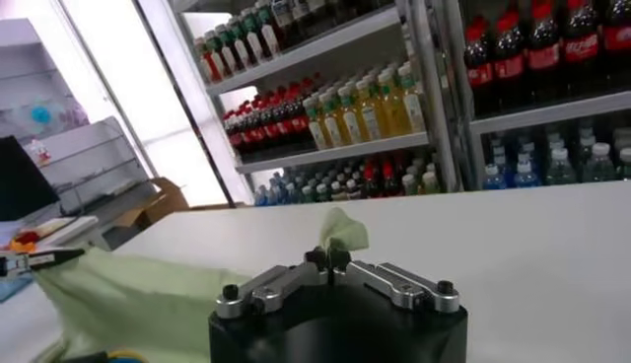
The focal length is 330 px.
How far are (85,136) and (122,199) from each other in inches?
26.31

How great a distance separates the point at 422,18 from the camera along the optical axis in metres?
0.785

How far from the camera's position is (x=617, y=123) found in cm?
88.2

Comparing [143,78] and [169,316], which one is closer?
[169,316]

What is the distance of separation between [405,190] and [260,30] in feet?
2.510

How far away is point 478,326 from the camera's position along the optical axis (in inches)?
10.93

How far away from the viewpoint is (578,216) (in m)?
0.346

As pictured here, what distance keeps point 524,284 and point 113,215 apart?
3.317 metres

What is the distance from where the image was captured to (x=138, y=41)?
242.1 centimetres

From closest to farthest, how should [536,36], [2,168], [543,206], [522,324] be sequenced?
[522,324]
[543,206]
[536,36]
[2,168]

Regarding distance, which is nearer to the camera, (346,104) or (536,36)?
(536,36)

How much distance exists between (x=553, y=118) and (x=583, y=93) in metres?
0.080

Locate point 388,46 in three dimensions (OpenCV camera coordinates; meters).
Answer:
(0.263, -0.520, 1.225)

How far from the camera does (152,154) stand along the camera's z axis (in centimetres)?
300.7

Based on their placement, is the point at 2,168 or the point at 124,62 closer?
the point at 2,168

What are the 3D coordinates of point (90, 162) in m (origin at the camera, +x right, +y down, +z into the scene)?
(-2.095, -0.211, 2.968)

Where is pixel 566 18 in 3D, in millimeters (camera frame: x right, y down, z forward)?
(570, -384, 747)

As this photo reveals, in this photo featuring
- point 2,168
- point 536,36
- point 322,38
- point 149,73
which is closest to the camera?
point 536,36

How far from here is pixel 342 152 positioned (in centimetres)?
115.5

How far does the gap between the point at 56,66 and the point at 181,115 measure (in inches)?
58.60

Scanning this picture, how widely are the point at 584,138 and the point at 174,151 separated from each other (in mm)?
2792

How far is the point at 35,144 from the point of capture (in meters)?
2.752

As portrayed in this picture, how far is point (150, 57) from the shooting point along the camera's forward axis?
8.006 ft
